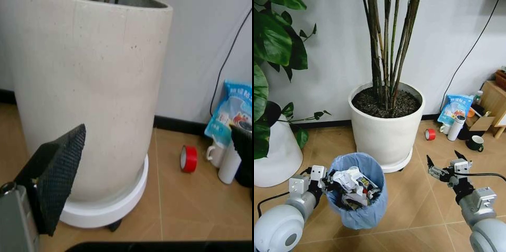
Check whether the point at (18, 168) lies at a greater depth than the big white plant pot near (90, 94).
yes

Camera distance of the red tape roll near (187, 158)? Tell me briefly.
Roughly 732 mm from the viewpoint.

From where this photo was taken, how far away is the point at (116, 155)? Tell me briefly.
I'd say 421 mm.

